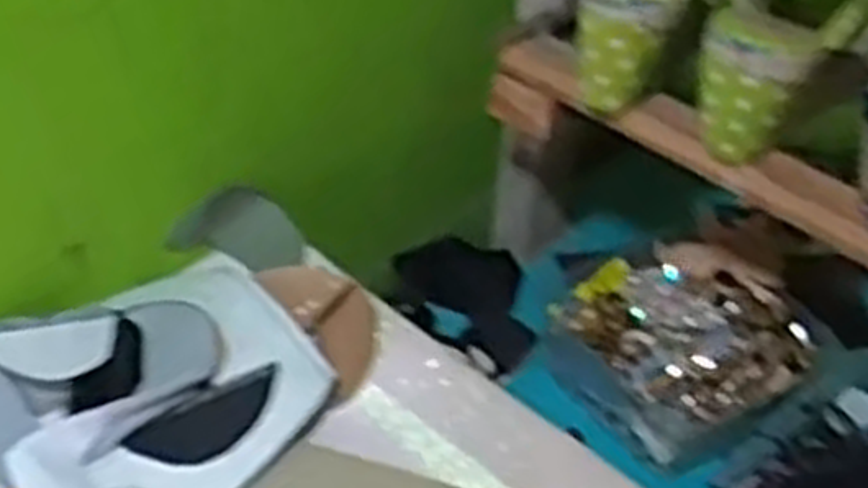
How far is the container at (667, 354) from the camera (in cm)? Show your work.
Endpoints: (600, 262), (760, 419)
Physical size ≈ 16.1 cm
Size in pixels = √((760 − 600)² + (419 − 262)²) = 224 px
Focal length ≈ 1310 px
Distance from the camera = focal length × physical size / size in pixels = 1310 × 16.1 / 224 = 94.2 cm
